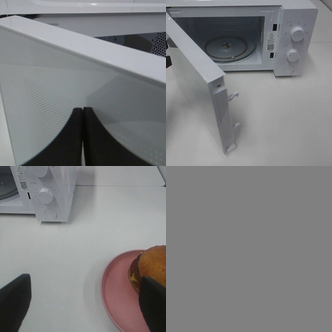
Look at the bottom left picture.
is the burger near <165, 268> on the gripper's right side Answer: Yes.
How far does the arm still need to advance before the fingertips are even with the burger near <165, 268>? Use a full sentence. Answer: The along-axis distance from the fingertips to the burger near <165, 268> works out to 156 millimetres.
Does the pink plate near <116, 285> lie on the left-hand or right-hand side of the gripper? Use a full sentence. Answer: Compared with the jaws, the pink plate near <116, 285> is off to the right.
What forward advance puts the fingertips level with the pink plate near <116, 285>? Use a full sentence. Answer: The forward offset of the pink plate near <116, 285> from the gripper's fingertips along the tool axis is 213 millimetres.
